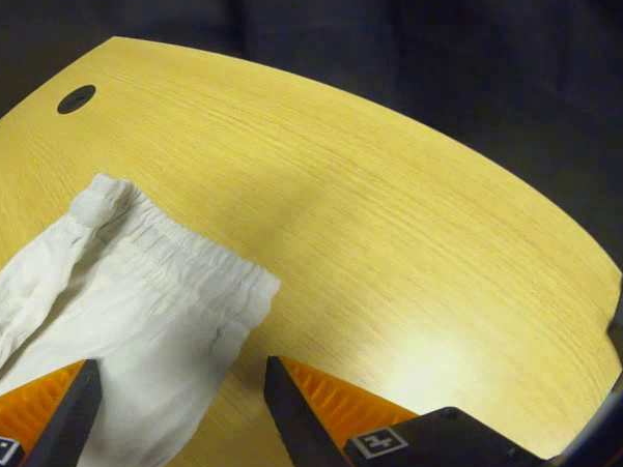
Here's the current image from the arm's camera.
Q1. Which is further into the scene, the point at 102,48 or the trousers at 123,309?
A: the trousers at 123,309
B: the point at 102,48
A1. B

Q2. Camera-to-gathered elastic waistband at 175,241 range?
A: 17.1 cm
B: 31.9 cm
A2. A

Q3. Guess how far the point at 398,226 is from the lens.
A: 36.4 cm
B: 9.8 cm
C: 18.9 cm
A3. C

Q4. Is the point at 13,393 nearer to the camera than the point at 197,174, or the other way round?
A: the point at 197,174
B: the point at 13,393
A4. B

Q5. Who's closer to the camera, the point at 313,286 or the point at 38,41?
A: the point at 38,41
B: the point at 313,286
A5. B

